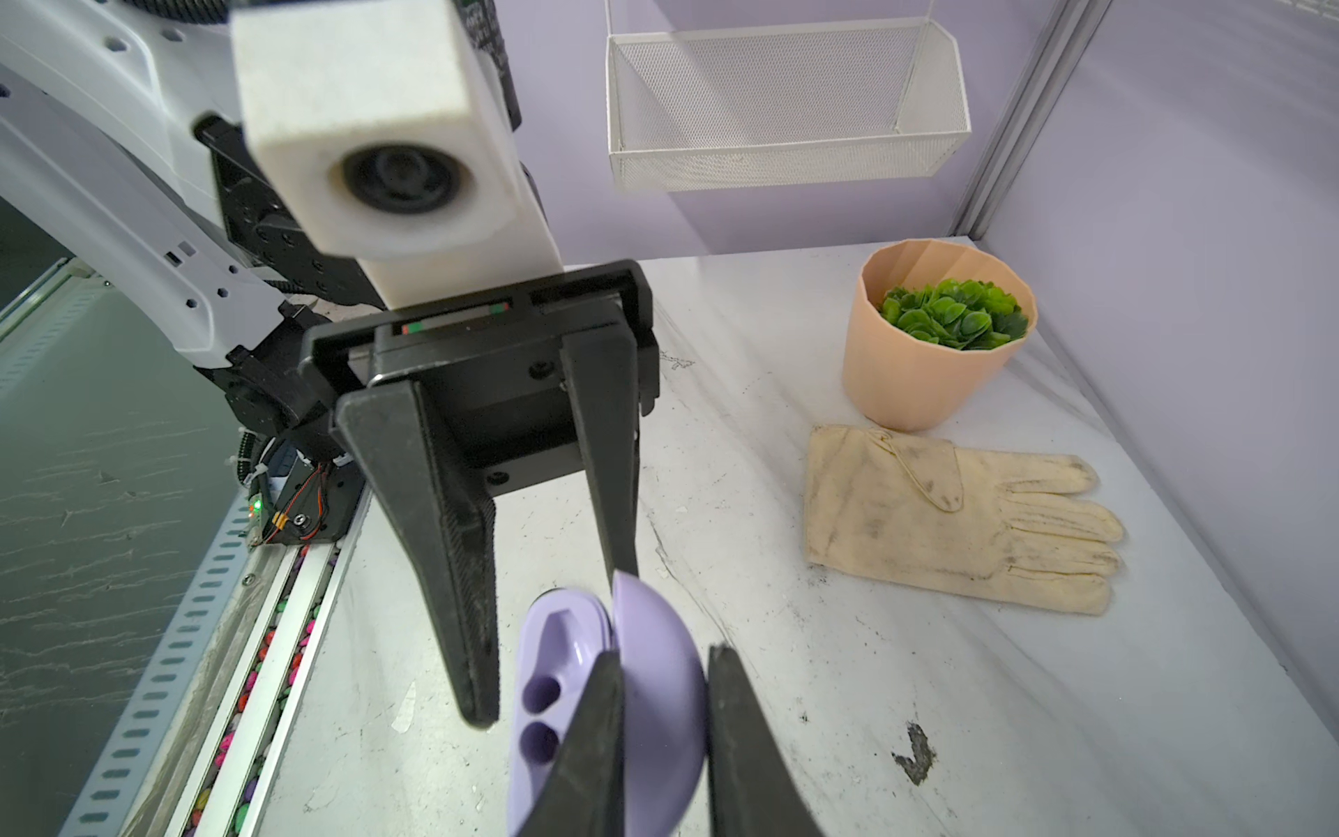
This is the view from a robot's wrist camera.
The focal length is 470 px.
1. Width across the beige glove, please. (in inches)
about 5.1 inches
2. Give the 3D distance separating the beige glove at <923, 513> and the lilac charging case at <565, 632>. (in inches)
about 15.2 inches
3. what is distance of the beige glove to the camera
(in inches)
about 15.9 inches
